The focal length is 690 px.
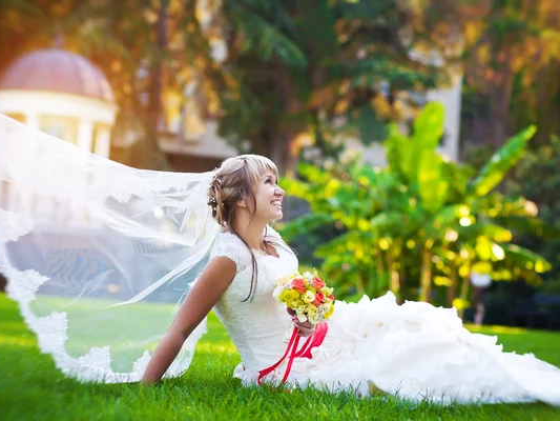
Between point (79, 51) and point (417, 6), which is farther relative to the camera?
point (417, 6)

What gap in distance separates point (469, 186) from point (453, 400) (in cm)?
954

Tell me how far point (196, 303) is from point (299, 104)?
1800 centimetres

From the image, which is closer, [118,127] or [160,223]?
[160,223]

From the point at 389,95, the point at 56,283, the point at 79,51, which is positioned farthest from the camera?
the point at 389,95

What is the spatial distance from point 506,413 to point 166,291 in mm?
2080

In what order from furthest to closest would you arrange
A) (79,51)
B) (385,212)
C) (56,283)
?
(79,51)
(385,212)
(56,283)

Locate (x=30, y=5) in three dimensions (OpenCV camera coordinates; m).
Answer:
(-5.99, -4.91, 16.40)

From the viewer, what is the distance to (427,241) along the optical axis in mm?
12587

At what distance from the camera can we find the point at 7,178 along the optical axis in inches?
145

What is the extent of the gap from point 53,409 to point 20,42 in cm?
1673

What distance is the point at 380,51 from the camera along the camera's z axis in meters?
21.8

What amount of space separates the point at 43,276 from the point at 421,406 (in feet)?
6.91

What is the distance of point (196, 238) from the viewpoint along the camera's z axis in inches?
172

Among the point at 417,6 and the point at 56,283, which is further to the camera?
the point at 417,6

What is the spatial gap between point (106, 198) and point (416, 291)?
10108 millimetres

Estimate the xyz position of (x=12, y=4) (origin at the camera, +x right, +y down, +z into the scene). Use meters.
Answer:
(-6.30, -4.83, 16.02)

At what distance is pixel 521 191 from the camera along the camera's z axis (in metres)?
18.8

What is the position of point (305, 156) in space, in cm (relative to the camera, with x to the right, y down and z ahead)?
(80, -172, 2175)

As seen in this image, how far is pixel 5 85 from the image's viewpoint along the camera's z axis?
1572 cm

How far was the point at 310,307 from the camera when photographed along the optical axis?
3.64 m

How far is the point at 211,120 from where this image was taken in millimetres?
23531

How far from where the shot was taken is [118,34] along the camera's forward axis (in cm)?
1736
